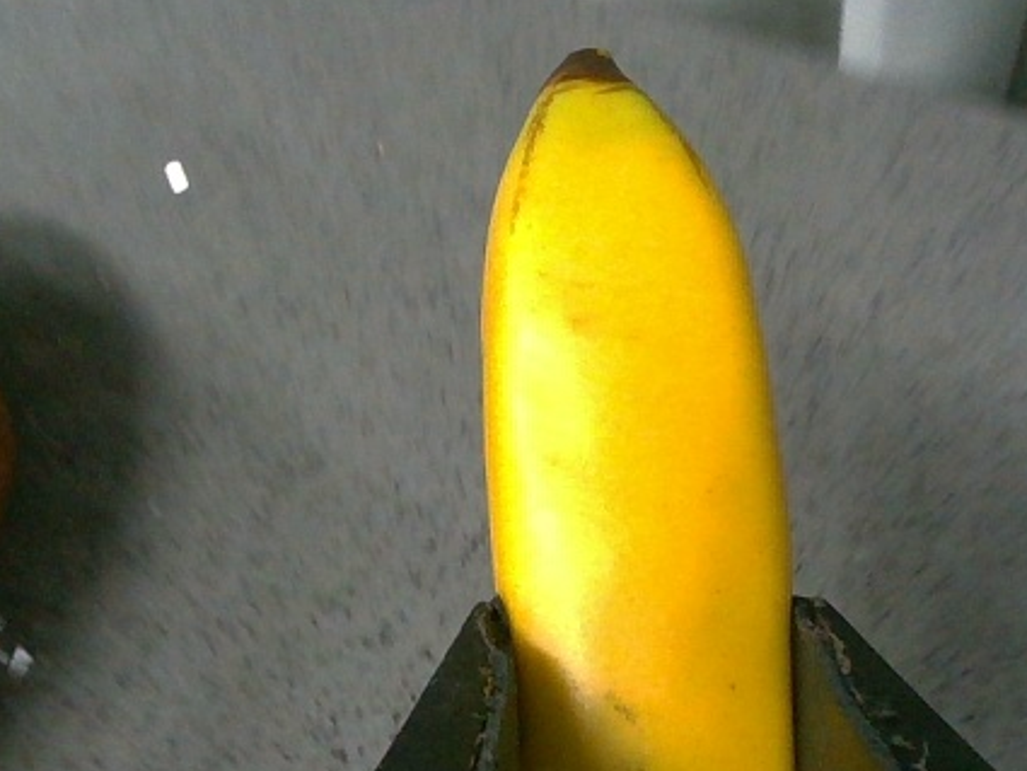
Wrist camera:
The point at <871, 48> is 18 mm above the countertop.
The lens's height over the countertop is 232 mm.
